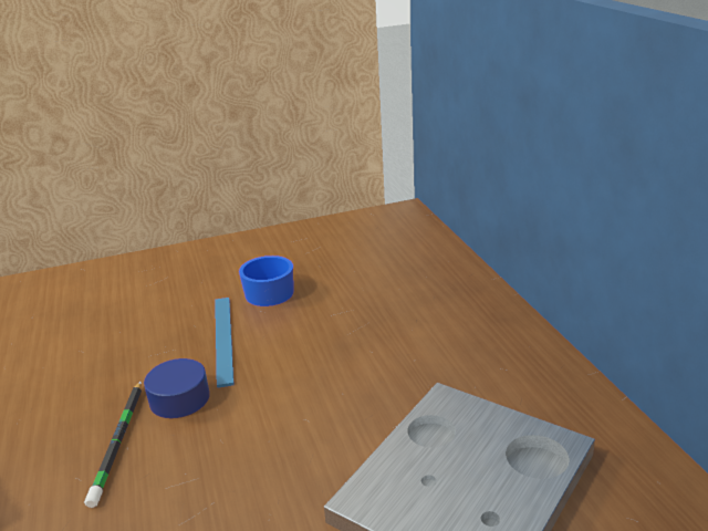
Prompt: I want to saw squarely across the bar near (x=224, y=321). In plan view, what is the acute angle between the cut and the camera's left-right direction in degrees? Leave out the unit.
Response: 8

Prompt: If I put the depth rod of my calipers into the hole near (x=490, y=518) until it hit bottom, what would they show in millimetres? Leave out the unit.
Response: 7

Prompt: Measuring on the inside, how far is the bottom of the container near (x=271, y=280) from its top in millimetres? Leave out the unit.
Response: 25

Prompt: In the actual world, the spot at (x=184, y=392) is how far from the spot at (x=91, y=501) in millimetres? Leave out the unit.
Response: 106

